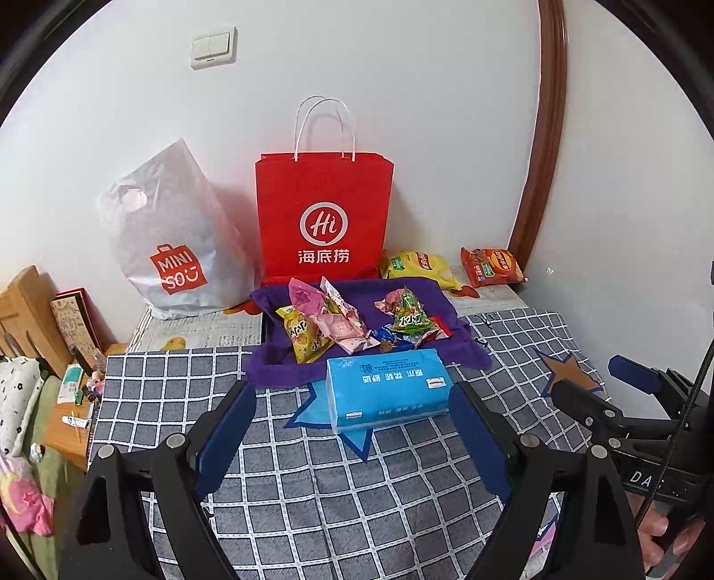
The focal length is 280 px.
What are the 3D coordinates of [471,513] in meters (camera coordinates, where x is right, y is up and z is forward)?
(0.140, -0.238, 0.231)

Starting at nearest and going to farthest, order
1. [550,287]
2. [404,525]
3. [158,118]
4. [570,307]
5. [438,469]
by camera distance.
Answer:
[404,525], [438,469], [158,118], [570,307], [550,287]

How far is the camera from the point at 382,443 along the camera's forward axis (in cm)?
31.5

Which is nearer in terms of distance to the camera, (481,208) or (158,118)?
(158,118)

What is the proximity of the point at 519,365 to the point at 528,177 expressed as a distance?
53.5cm

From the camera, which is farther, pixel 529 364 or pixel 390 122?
pixel 390 122

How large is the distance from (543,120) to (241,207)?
0.789m

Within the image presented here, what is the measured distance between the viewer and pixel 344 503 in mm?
247

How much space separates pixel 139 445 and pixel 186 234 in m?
0.324

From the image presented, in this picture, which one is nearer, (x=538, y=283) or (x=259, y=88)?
(x=259, y=88)

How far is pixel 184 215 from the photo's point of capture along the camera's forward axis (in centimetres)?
34.3

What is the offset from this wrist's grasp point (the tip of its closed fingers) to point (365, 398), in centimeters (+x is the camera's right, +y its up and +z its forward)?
(1.6, -6.7, 17.5)

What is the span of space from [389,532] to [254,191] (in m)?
0.596

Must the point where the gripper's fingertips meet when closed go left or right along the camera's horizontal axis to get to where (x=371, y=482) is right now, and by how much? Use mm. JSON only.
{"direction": "right", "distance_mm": 24}

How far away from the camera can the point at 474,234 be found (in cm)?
67.8

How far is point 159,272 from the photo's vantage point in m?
0.402

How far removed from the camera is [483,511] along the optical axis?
23.2 centimetres

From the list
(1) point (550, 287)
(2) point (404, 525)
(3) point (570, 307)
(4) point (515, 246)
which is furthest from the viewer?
(4) point (515, 246)

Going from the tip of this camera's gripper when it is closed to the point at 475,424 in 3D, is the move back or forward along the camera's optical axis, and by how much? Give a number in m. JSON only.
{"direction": "back", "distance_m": 0.047}

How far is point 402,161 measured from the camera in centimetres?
52.1

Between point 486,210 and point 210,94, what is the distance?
0.705 metres

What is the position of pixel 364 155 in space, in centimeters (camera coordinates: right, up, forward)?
(2.5, 30.5, 48.2)

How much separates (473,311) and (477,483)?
37.3 centimetres

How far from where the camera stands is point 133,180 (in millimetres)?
261

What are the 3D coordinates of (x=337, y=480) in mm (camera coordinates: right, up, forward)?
(-16, -196, 271)

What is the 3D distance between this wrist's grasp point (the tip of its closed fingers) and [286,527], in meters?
0.224

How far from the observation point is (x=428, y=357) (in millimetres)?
360
